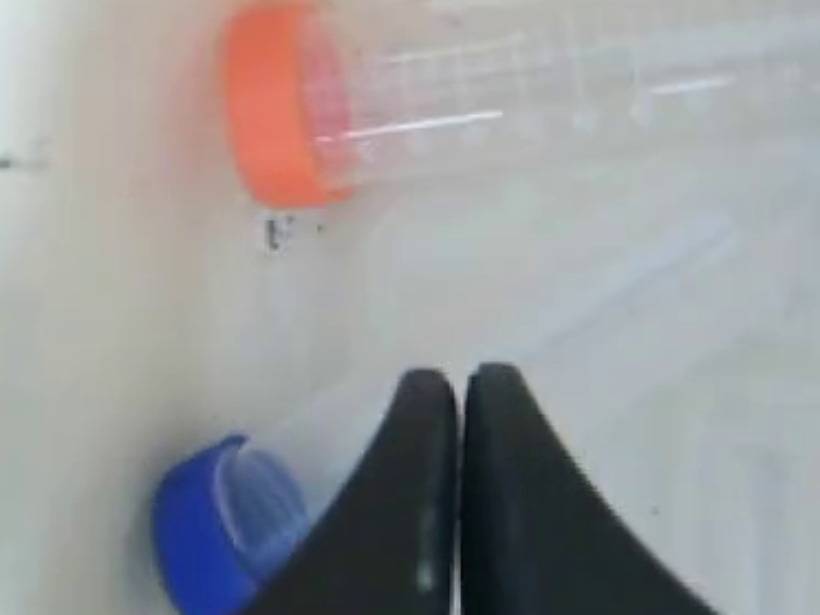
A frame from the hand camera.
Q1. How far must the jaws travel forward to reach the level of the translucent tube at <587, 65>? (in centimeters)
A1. 7.3 cm

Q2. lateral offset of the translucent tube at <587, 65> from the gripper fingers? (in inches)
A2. right: 0.9 in

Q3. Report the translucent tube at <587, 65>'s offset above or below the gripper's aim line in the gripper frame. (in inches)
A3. up: 0.9 in

